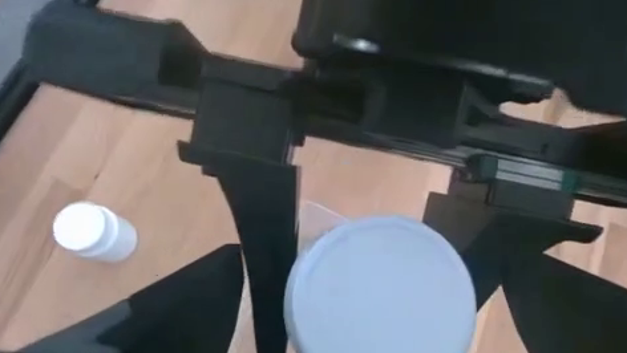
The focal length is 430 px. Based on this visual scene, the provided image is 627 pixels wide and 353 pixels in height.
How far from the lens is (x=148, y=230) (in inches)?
15.25

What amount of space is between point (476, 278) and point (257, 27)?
40.2cm

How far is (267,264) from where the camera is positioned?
0.112m

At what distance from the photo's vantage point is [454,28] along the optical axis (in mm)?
62

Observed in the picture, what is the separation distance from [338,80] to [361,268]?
48 millimetres

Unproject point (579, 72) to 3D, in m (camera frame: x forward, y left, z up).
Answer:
(0.060, -0.038, 0.015)

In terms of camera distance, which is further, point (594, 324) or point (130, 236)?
point (130, 236)

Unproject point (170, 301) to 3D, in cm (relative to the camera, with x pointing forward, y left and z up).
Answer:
(7.3, 2.4, -2.1)

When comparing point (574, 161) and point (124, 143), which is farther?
point (124, 143)

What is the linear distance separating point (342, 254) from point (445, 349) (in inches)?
1.05

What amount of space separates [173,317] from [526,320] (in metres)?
0.071

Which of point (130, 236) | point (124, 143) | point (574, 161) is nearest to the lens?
point (574, 161)

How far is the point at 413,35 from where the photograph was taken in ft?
0.208

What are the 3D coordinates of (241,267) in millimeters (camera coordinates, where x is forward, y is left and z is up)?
(103, 17, -22)

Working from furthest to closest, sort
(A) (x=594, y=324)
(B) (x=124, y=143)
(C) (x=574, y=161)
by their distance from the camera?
(B) (x=124, y=143)
(C) (x=574, y=161)
(A) (x=594, y=324)

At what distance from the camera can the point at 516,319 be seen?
0.304 ft

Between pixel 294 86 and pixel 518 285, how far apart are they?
0.069m

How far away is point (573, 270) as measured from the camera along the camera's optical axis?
0.260 feet

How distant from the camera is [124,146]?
1.342 ft

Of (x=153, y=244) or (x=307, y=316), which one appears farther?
(x=153, y=244)

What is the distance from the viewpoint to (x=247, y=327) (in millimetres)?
367

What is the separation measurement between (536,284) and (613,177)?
0.050 meters

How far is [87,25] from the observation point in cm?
9.5
